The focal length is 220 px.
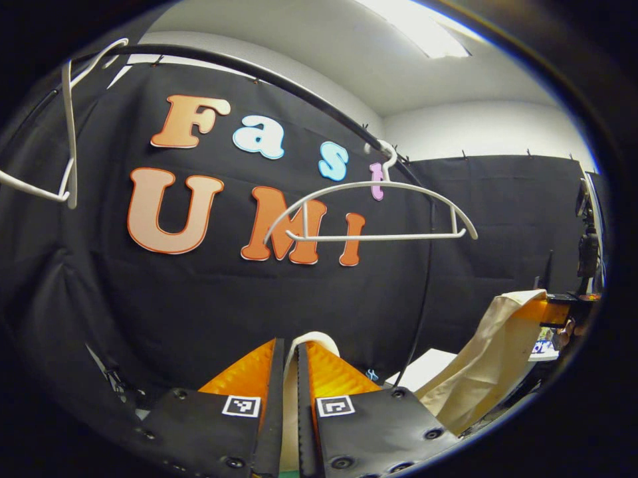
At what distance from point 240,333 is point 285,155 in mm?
859

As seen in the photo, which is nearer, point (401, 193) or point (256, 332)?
point (256, 332)

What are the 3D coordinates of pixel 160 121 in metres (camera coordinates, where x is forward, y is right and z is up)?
(0.516, -0.576, 0.520)

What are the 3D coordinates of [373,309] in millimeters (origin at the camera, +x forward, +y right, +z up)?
(1134, 321, -450)

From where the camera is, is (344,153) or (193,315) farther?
(344,153)

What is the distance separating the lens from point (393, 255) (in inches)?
50.05

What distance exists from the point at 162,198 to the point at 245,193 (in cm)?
31.0

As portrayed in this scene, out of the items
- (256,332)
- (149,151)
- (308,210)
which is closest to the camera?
(149,151)

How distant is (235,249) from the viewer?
2.339 feet

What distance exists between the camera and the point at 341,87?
1.804m

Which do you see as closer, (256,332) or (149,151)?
(149,151)

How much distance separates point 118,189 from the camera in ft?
1.506

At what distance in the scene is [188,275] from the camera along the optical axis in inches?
24.03

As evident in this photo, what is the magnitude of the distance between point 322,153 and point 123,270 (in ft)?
3.404

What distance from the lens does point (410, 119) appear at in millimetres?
2075

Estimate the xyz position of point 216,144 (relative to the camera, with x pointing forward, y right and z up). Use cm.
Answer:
(67.1, -37.9, 41.9)

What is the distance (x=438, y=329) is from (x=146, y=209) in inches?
64.02

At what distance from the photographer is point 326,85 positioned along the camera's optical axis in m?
1.666

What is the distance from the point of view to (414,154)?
2.054 meters

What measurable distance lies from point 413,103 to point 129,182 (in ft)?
9.434

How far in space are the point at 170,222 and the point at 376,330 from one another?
4.086ft

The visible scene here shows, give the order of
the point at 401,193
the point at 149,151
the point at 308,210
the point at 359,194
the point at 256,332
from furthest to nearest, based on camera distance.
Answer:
the point at 401,193
the point at 359,194
the point at 308,210
the point at 256,332
the point at 149,151

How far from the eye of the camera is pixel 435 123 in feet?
6.132
